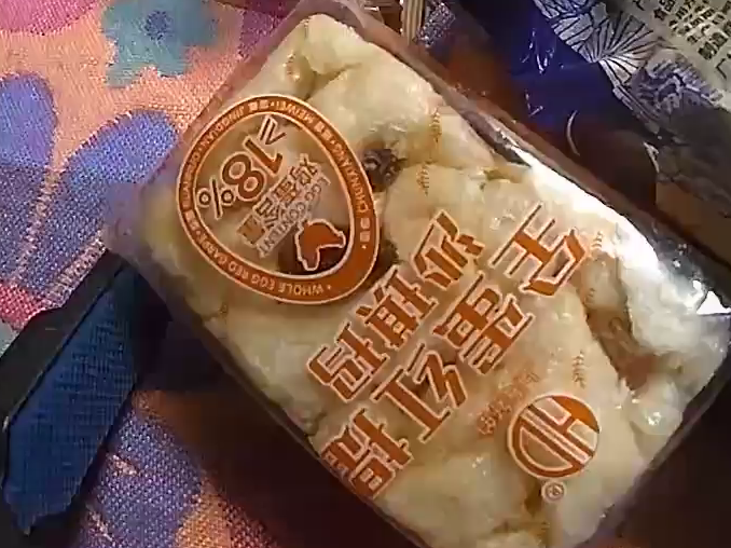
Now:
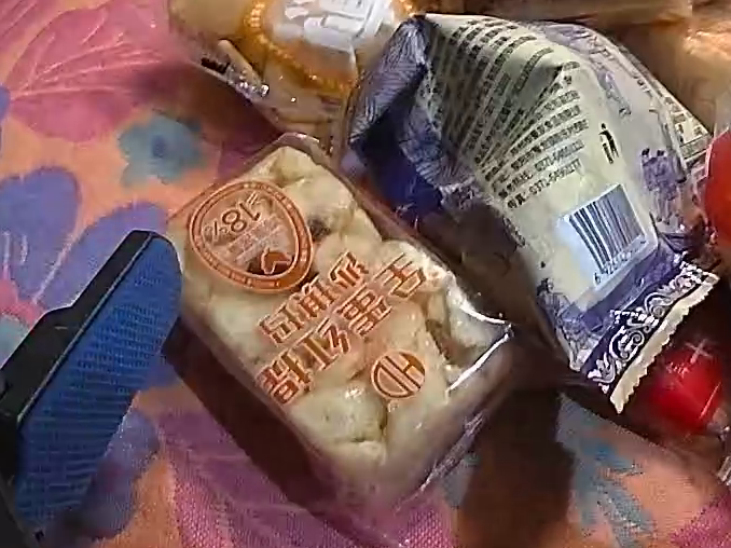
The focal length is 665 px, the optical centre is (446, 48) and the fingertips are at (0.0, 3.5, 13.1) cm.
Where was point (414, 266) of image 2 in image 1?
[561, 230]
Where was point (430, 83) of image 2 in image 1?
out of view
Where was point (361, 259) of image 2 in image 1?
[465, 223]
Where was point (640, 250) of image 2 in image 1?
out of view
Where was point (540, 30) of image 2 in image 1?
out of view
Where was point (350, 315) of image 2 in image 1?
[460, 335]
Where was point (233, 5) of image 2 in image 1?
out of view
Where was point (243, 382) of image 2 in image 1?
[303, 446]
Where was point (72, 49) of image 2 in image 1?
out of view
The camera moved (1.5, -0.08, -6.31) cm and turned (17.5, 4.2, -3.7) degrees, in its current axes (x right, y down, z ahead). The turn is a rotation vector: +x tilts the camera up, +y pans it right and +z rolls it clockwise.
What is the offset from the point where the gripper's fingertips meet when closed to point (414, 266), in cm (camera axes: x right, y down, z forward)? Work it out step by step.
Match in image 1: (561, 230)
Lens distortion: small
Corrected for the turn = (561, 230) rotated by (-17.5, -4.2, 3.7) degrees = (503, 480)
Shift in y = 480 − 266 = 214 px
Pixels from centre = 480 − 48 = 432 px
Depth = (focal length × move down − pixels from centre × move ahead) ÷ shift = (665 × (-0.08) − 432 × (-6.31)) ÷ 214 = (-53.2 − (-2725.92)) ÷ 214 = 2672.72 ÷ 214 = 12.5 cm
Right of the camera ≈ -0.6 cm
Down from the camera ≈ 4.3 cm
From the fingertips = (right, down, depth) − fingertips = (-0.6, 4.3, 12.5) − (0.0, 3.5, 13.1) = (-0.6, 0.8, -0.6) cm
Between the fingers? yes
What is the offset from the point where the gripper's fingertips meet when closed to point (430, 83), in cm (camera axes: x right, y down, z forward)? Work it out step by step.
Match in image 1: out of view, so can't triangulate
Estimated depth ≈ 15.7 cm
Right of the camera = (x − centre x) × depth ÷ focal length = (430 − 446) × 15.7 ÷ 665 = -0.4 cm
Down from the camera = (y − centre y) × depth ÷ focal length = (83 − 48) × 15.7 ÷ 665 = 0.8 cm
From the fingertips = (right, down, depth) − fingertips = (-0.4, 0.8, 15.7) − (0.0, 3.5, 13.1) = (-0.4, -2.7, 2.6) cm
Between the fingers? no
